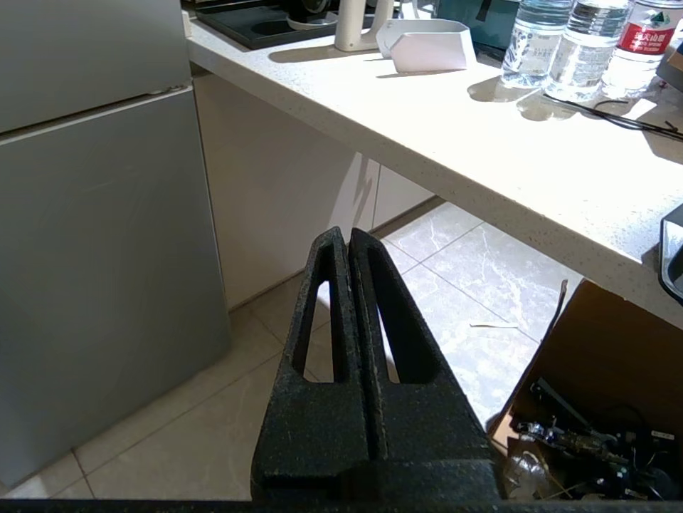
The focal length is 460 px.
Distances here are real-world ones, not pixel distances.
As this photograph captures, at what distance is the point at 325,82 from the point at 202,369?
896mm

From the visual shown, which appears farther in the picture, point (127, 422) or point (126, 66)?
point (127, 422)

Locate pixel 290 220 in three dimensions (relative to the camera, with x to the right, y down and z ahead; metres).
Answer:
(-0.145, -0.102, 1.304)

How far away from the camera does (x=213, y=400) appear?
120.9 centimetres

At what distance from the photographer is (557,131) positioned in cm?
59.8

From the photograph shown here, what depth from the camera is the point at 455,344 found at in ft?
4.606

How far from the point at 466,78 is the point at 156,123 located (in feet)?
1.695

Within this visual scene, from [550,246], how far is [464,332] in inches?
40.05

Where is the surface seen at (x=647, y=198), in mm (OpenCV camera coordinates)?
(316, -60, 496)

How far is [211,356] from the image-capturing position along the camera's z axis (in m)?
1.243

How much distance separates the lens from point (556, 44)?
0.660m

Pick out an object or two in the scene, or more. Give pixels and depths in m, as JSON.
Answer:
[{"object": "fridge", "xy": [28, 250], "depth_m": 0.736}, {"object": "open carton", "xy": [619, 398], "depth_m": 1.181}]

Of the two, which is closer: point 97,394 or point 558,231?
point 558,231

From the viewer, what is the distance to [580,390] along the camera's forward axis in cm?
122.2

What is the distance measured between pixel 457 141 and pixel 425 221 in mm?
1276

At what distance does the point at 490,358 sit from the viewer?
4.513ft

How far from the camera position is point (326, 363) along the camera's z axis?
131.8 centimetres

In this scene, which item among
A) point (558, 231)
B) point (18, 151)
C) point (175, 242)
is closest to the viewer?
point (558, 231)
